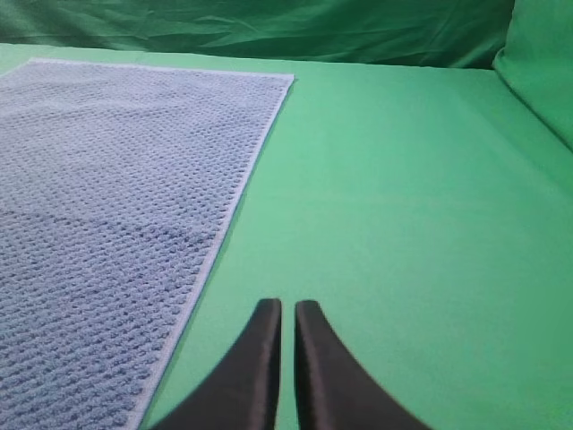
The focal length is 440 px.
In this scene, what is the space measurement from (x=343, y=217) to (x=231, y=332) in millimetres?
143

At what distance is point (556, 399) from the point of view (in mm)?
243

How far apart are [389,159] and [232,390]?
395mm

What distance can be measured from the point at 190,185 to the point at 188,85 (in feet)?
0.80

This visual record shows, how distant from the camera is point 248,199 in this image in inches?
15.43

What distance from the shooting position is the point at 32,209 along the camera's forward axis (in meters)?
0.37

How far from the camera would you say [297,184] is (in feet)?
1.34

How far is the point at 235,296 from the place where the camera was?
302 mm

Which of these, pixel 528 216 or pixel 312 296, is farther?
pixel 528 216

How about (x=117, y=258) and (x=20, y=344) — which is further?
(x=117, y=258)

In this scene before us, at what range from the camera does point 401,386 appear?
0.25 metres

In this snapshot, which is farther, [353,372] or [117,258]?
[117,258]

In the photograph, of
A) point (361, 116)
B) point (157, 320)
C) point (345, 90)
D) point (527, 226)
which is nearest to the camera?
point (157, 320)

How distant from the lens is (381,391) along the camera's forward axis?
0.08 meters

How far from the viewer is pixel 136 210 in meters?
0.37

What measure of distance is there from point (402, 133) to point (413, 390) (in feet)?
1.01

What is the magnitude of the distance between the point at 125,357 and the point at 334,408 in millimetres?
223

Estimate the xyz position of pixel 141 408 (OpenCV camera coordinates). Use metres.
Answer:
(-0.077, 0.108, 0.237)

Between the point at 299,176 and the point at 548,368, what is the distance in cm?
24.7

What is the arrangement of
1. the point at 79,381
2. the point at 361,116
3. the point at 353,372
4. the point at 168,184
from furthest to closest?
the point at 361,116, the point at 168,184, the point at 79,381, the point at 353,372

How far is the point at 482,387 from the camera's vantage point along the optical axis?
0.816 feet

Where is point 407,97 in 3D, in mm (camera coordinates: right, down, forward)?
(157, -138, 569)

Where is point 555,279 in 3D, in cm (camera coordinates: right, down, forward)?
(19.1, 5.2, 31.5)
